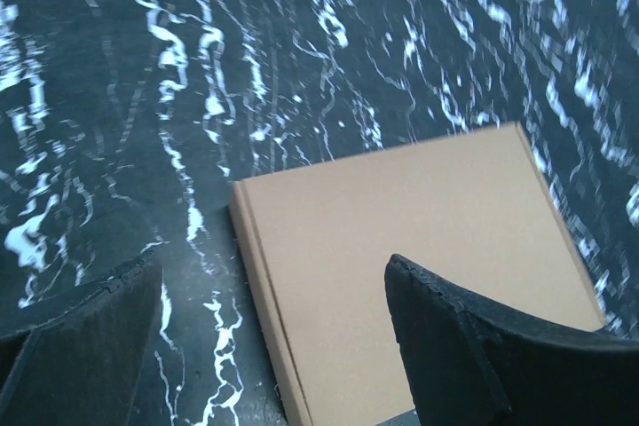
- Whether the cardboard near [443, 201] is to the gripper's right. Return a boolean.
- true
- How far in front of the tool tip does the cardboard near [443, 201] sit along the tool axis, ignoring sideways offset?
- 119 millimeters
